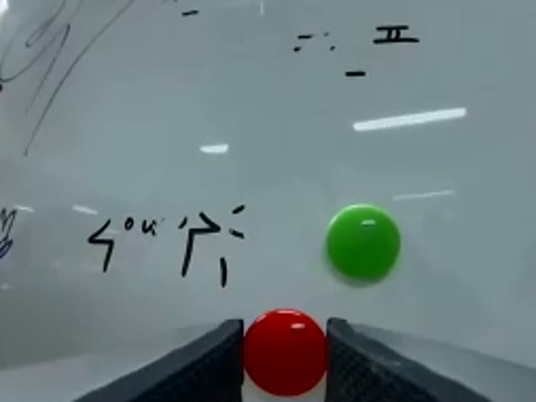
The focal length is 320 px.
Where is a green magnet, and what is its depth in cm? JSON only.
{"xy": [365, 242], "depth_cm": 12.1}
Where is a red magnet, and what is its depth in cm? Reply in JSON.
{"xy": [284, 352], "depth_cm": 10.4}
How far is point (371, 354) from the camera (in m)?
0.079
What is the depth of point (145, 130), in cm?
17.3
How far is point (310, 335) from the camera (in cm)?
10.4
